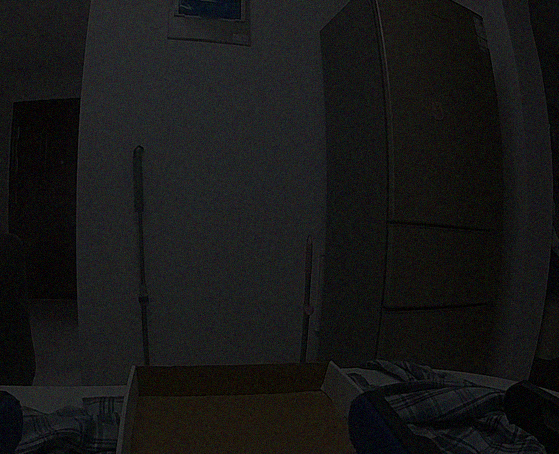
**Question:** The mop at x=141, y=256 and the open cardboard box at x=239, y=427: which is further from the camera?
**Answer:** The mop

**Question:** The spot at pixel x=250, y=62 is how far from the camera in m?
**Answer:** 1.48 m

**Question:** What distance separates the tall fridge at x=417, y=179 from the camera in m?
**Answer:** 1.14 m

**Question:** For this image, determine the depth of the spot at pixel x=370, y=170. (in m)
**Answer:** 1.24 m

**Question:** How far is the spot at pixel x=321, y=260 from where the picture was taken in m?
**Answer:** 1.59 m

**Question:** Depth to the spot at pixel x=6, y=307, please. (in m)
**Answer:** 0.85 m

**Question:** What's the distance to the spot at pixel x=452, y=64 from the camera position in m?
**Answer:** 1.17 m

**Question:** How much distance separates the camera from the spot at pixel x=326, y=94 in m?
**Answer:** 1.55 m

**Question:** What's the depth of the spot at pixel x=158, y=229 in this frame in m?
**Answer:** 1.39 m

